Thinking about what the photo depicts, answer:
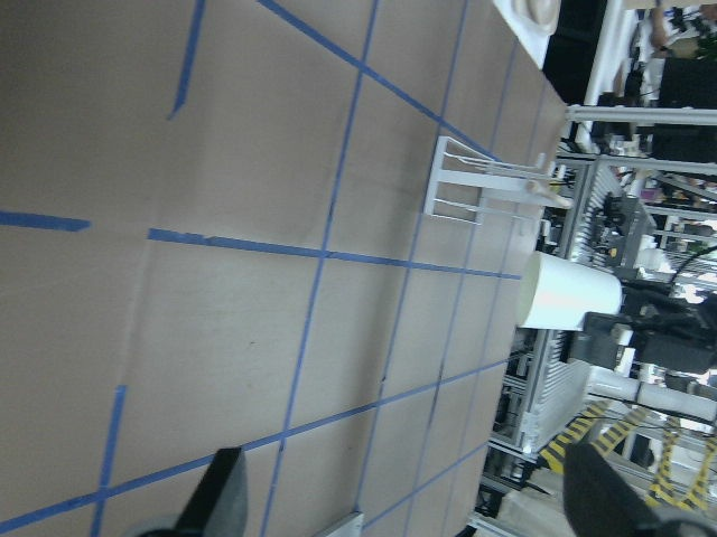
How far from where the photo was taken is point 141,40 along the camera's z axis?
1.338 ft

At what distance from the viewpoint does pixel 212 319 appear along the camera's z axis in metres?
0.53

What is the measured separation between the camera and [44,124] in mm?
365

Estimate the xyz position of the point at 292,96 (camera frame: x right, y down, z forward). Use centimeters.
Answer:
(-7.9, -18.2, 55.7)

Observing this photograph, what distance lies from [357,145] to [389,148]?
0.248ft

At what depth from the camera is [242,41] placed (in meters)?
0.49

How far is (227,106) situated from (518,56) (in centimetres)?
73.8

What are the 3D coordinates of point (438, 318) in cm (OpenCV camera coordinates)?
(13.6, 9.7, 100.8)

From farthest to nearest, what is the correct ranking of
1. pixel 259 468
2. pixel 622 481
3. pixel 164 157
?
pixel 259 468
pixel 164 157
pixel 622 481

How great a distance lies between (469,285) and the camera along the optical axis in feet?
3.61

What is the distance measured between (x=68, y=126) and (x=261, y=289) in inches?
10.26

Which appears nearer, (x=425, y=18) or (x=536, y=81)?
(x=425, y=18)

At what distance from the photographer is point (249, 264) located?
0.56 metres

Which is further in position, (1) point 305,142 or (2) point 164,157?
(1) point 305,142

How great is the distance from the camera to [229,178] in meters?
0.51

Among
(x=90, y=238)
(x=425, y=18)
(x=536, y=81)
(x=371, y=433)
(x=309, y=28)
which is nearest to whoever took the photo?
(x=90, y=238)

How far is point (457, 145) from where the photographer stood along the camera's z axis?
35.67 inches

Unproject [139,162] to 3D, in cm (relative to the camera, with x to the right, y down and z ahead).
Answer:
(-18.7, -8.6, 43.0)

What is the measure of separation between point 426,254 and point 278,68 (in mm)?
456

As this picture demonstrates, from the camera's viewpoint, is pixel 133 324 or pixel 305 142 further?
pixel 305 142

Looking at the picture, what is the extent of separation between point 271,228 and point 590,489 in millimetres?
488

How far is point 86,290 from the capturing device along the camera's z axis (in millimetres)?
416

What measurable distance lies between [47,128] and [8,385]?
0.19m
